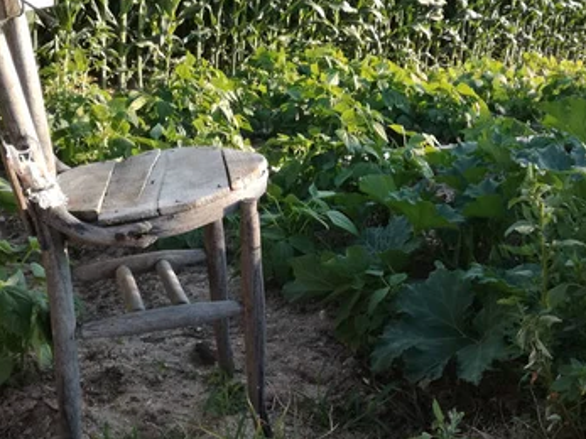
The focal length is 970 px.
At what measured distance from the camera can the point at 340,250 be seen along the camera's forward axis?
11.4ft

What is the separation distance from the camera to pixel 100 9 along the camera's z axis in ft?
22.3

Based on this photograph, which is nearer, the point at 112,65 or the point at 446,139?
the point at 446,139

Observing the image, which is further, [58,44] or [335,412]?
[58,44]

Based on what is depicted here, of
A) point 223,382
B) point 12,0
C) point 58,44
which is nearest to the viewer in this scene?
point 12,0

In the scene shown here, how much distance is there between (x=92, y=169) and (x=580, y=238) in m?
1.27

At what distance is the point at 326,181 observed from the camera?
3.96 metres

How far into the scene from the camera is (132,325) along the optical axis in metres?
2.35

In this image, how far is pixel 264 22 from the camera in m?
7.67

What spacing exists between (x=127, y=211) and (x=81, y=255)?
1.87 metres

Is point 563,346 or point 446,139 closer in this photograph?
point 563,346

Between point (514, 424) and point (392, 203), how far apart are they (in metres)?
0.84

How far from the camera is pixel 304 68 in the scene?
6070mm

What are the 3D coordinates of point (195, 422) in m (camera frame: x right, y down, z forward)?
(-0.27, 0.56, 2.68)

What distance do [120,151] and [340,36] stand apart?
15.9 ft

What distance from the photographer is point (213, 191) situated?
2.24 m

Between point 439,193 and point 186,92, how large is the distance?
160 cm

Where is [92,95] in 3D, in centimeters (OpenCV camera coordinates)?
(-102, -63, 500)

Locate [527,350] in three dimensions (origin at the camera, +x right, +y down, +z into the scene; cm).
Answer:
(57, 32, 230)

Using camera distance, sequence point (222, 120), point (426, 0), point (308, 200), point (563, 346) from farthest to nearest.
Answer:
1. point (426, 0)
2. point (222, 120)
3. point (308, 200)
4. point (563, 346)

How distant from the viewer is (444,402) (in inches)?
108

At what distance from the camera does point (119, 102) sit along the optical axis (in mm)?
4832

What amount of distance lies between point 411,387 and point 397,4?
6.78 meters
